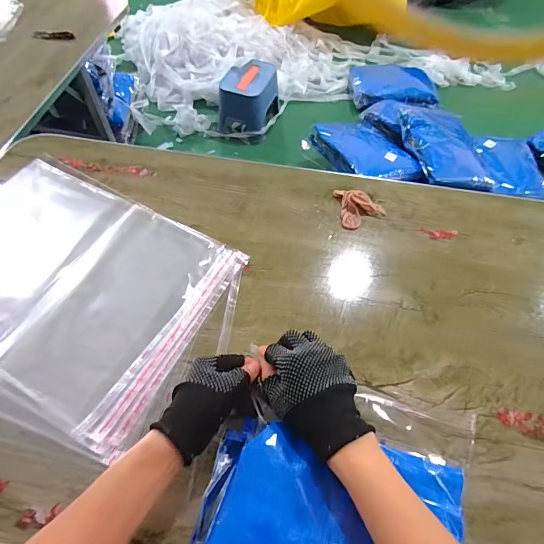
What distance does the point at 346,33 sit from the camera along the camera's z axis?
6.187 feet

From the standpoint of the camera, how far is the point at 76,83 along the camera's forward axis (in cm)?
103.3

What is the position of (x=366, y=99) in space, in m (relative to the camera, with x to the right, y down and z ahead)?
(0.372, -0.681, 1.461)

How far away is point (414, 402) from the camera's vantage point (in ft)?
1.490

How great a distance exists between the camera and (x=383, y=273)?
55.0 cm

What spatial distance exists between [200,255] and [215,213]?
0.095m

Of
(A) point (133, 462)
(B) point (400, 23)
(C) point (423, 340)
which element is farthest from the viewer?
(B) point (400, 23)

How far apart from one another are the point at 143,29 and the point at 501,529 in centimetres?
190.2

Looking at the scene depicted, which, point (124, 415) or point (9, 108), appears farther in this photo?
point (9, 108)

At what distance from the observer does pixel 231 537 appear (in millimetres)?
314

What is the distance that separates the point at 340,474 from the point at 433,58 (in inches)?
74.24

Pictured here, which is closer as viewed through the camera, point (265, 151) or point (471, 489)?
point (471, 489)

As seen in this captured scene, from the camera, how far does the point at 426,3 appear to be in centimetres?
179.9

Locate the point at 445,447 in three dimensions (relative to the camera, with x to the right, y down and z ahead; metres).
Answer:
(0.201, 0.203, 0.428)

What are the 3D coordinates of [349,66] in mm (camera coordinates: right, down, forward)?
(341, -901, 1619)

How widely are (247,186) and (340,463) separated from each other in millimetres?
461

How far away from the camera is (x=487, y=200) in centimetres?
64.7

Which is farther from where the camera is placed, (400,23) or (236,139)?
(400,23)

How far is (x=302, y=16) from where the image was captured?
166.9cm

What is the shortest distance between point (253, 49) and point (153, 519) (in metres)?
1.598

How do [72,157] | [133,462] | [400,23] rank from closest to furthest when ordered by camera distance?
1. [133,462]
2. [72,157]
3. [400,23]

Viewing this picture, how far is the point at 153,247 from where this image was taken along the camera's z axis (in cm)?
56.1

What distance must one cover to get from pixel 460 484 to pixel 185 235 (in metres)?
0.465
